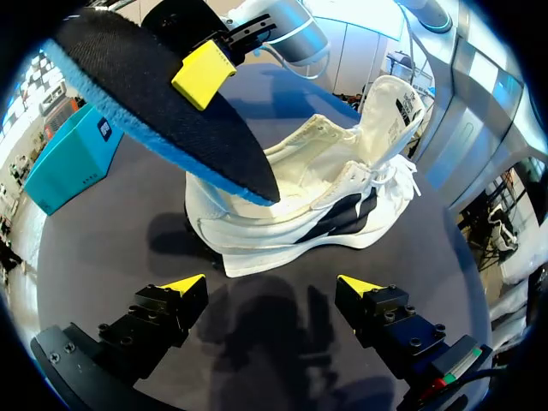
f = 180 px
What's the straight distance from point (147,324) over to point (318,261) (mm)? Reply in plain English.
Around 175mm, point to point.
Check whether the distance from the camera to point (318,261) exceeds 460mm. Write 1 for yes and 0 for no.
0
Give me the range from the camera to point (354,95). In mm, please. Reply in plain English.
2129mm from the camera.
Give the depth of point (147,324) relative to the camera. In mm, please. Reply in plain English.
I'd estimate 49mm.
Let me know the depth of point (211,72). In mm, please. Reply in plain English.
Roughly 67mm from the viewpoint.
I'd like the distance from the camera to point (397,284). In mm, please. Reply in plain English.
I'd estimate 172mm.
